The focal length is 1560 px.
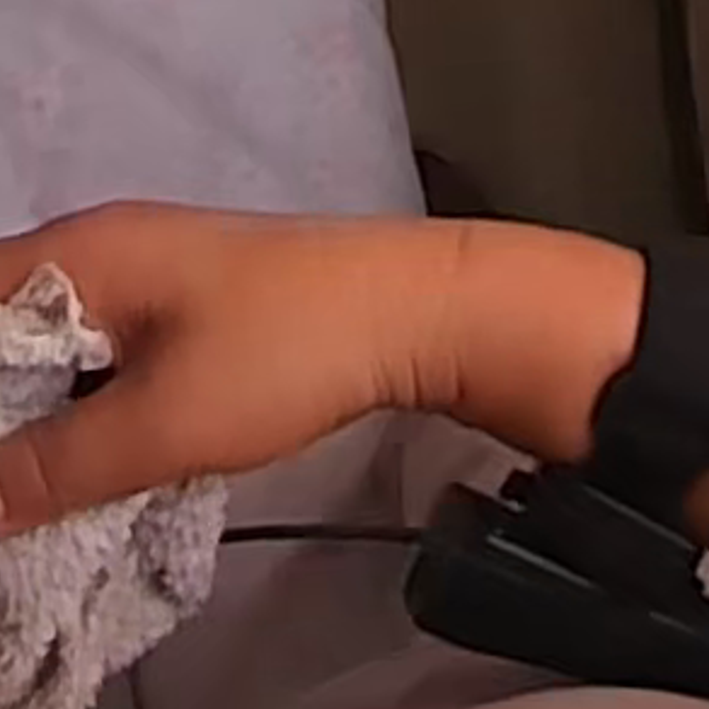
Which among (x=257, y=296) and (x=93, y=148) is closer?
(x=257, y=296)

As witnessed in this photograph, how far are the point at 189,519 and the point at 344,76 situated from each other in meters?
0.55

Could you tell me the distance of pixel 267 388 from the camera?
330mm

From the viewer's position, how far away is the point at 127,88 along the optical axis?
2.912 ft

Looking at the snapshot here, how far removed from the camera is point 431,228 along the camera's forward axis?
340 millimetres

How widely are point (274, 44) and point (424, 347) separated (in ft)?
1.89

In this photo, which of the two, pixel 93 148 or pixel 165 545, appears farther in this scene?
pixel 93 148

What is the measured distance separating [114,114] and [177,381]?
23.10 inches

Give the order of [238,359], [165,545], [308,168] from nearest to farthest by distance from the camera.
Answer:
[238,359], [165,545], [308,168]

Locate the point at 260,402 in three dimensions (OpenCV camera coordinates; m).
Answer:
(-0.020, 0.010, 0.330)

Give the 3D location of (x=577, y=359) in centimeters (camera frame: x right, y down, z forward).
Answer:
(4.6, 0.1, 33.4)

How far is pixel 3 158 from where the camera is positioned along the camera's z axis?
3.010 ft

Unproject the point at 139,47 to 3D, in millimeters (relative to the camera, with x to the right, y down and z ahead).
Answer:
(-124, -178, 887)

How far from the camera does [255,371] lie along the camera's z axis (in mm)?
330

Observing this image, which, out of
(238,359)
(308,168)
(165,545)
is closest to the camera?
(238,359)

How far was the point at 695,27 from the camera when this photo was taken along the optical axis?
1190 millimetres

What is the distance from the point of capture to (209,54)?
2.892 ft

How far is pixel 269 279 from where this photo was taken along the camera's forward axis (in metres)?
0.33

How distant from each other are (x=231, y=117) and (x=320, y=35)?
6.9cm

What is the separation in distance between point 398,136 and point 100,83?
177mm

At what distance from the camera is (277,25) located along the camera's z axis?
87.9 cm

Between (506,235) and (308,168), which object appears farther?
(308,168)

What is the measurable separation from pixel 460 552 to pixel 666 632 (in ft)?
0.16
